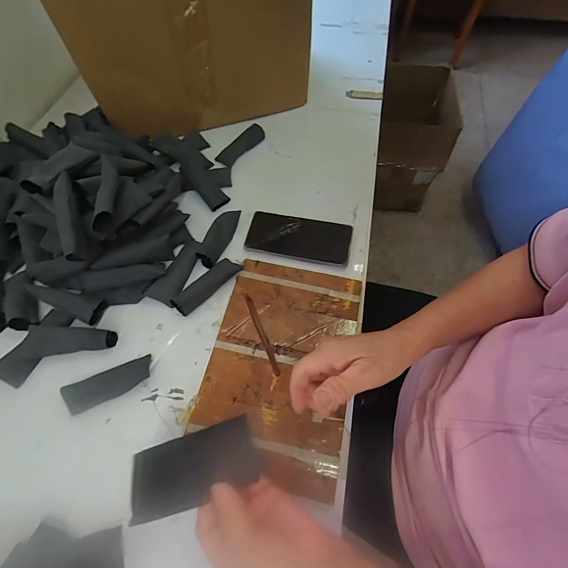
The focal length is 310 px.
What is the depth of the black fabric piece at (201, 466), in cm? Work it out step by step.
Endpoints: (131, 494), (256, 449)
Real size ~ 11.2 cm
Apparent size = sqrt((256 - 131)**2 + (494 - 449)**2) = 133 px
Distance from the camera = focal length * real size / apparent size = 310 * 11.2 / 133 = 26.1 cm
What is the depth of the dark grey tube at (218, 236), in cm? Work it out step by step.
Endpoints: (239, 210), (205, 267)
Real size ~ 9.9 cm
Apparent size = sqrt((239 - 205)**2 + (267 - 210)**2) = 66 px
Distance from the camera = focal length * real size / apparent size = 310 * 9.9 / 66 = 46.5 cm
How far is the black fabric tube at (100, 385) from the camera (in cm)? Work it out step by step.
Endpoints: (64, 402), (149, 370)
Real size ~ 11.3 cm
Apparent size = sqrt((149 - 64)**2 + (402 - 370)**2) = 91 px
Distance from the camera = focal length * real size / apparent size = 310 * 11.3 / 91 = 38.5 cm
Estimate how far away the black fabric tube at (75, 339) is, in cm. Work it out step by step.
Endpoints: (23, 341), (116, 341)
Real size ~ 12.1 cm
Apparent size = 116 - 23 = 93 px
Distance from the camera = focal length * real size / apparent size = 310 * 12.1 / 93 = 40.3 cm
